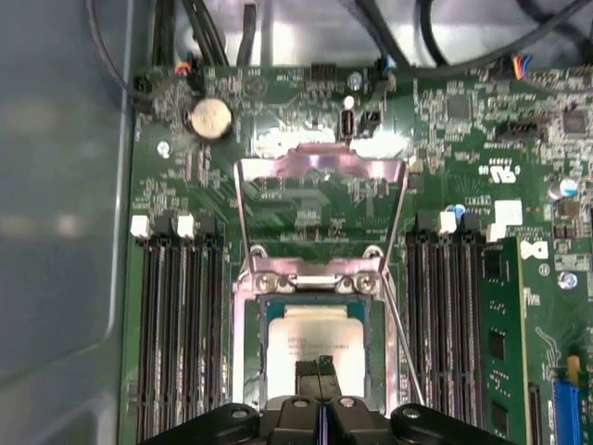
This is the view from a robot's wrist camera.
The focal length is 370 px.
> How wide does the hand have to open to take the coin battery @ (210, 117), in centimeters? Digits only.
2.0
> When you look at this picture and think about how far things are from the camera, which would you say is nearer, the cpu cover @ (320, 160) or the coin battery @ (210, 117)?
cpu cover
